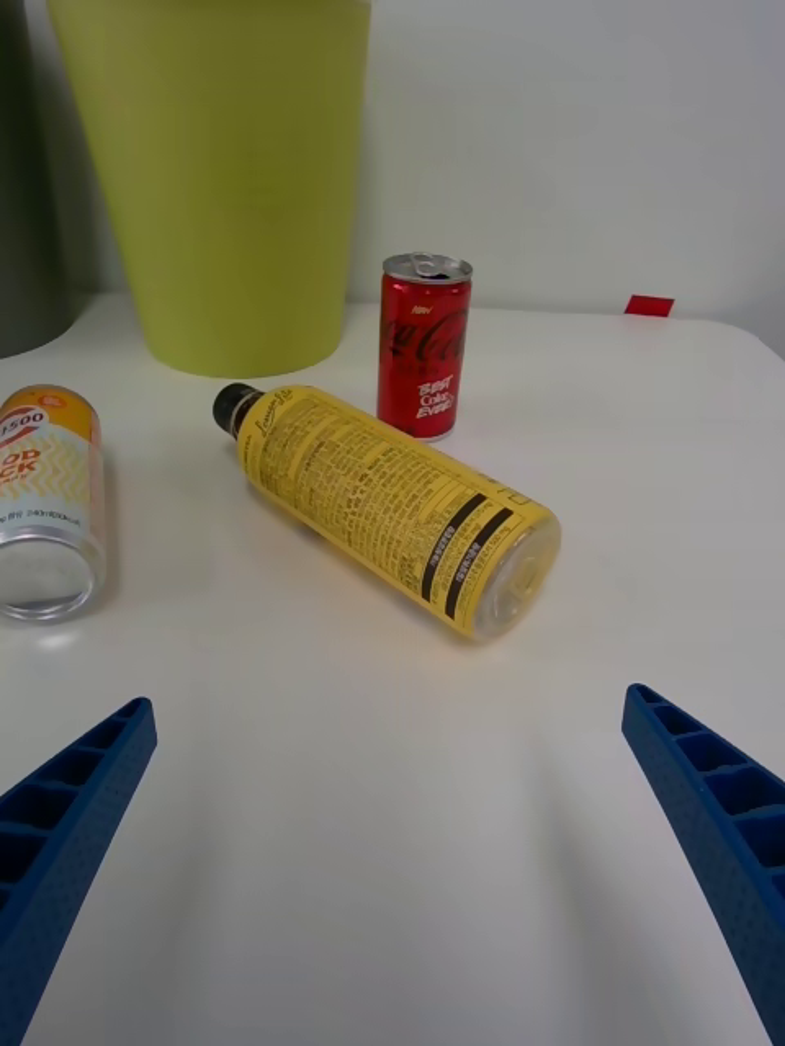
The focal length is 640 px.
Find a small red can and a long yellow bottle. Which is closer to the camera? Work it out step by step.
Small red can: pixel (424, 311), depth ≈ 35.7 cm
Long yellow bottle: pixel (466, 549), depth ≈ 24.8 cm
Compare the depths: 24.8 < 35.7
Closer to the camera: long yellow bottle
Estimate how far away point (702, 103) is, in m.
0.525
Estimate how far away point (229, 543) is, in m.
0.327
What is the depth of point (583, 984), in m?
0.183
